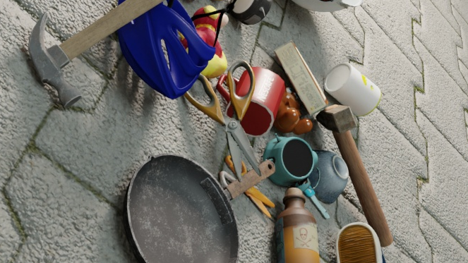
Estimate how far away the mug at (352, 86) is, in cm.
144.7
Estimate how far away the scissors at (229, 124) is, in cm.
103.2
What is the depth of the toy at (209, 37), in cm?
112.4
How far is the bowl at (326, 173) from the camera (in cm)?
123.7
